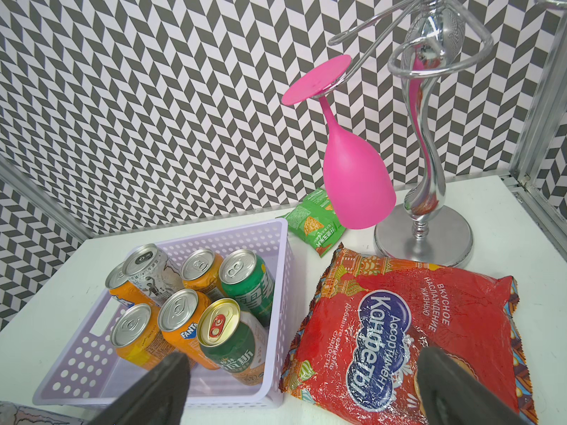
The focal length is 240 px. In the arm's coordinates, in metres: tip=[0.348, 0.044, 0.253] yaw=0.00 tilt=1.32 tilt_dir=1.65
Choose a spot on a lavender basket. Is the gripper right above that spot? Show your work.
Lavender basket: at (276, 294)
Where the gripper would land: below the image
Gap right in the image: about -0.065 m
Gap up in the image: about 0.140 m
Image right, in the arm's axes = (cos(yaw), sin(yaw)) = (cos(0.00), sin(0.00)) = (1.000, 0.000)
Image up, in the arm's axes = (-sin(yaw), cos(yaw)) = (0.000, 1.000)
Move = gap right * image right + gap up * image up = -0.065 * (1.000, 0.000) + 0.140 * (0.000, 1.000) = (-0.065, 0.140) m
New position = tip + move = (0.348, 0.044) + (-0.065, 0.140) = (0.283, 0.184) m
Distance to move = sqrt((-0.065)^2 + 0.140^2) = 0.154 m
Lined up (within 0.02 m)? 0.154 >= 0.02, so no
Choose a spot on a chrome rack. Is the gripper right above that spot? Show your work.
Chrome rack: at (423, 206)
Where the gripper would land: below the image
Gap right in the image: about 0.150 m
Gap up in the image: about 0.230 m
Image right, in the arm's axes = (cos(yaw), sin(yaw)) = (cos(0.00), sin(0.00)) = (1.000, 0.000)
Image up, in the arm's axes = (-sin(yaw), cos(yaw)) = (0.000, 1.000)
Move = gap right * image right + gap up * image up = 0.150 * (1.000, 0.000) + 0.230 * (0.000, 1.000) = (0.150, 0.230) m
New position = tip + move = (0.348, 0.044) + (0.150, 0.230) = (0.498, 0.274) m
Distance to move = sqrt(0.150^2 + 0.230^2) = 0.275 m
Lined up (within 0.02 m)? 0.275 >= 0.02, so no
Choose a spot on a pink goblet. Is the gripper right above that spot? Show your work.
Pink goblet: at (354, 176)
Where the gripper would land: below the image
Gap right in the image: about 0.057 m
Gap up in the image: about 0.199 m
Image right, in the arm's axes = (cos(yaw), sin(yaw)) = (cos(0.00), sin(0.00)) = (1.000, 0.000)
Image up, in the arm's axes = (-sin(yaw), cos(yaw)) = (0.000, 1.000)
Move = gap right * image right + gap up * image up = 0.057 * (1.000, 0.000) + 0.199 * (0.000, 1.000) = (0.057, 0.199) m
New position = tip + move = (0.348, 0.044) + (0.057, 0.199) = (0.405, 0.243) m
Distance to move = sqrt(0.057^2 + 0.199^2) = 0.207 m
Lined up (within 0.02 m)? 0.207 >= 0.02, so no
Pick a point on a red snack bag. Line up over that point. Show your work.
Red snack bag: at (409, 323)
Where the gripper would land: below the image
Gap right in the image: about 0.088 m
Gap up in the image: about 0.099 m
Image right, in the arm's axes = (cos(yaw), sin(yaw)) = (cos(0.00), sin(0.00)) = (1.000, 0.000)
Image up, in the arm's axes = (-sin(yaw), cos(yaw)) = (0.000, 1.000)
Move = gap right * image right + gap up * image up = 0.088 * (1.000, 0.000) + 0.099 * (0.000, 1.000) = (0.088, 0.099) m
New position = tip + move = (0.348, 0.044) + (0.088, 0.099) = (0.436, 0.143) m
Distance to move = sqrt(0.088^2 + 0.099^2) = 0.132 m
Lined up before the move (within 0.02 m)? 0.132 >= 0.02, so no
